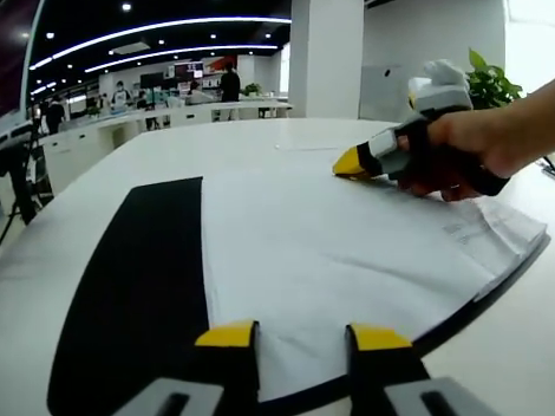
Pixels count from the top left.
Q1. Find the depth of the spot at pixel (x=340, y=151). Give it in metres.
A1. 0.48m.

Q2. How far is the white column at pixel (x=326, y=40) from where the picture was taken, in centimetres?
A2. 235cm.

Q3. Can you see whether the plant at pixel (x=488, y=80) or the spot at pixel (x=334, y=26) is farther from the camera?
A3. The spot at pixel (x=334, y=26).

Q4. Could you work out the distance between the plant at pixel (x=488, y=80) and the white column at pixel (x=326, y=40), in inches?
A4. 93in.

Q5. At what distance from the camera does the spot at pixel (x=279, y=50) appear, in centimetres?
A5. 582cm.

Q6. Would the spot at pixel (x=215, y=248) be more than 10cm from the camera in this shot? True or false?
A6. True.

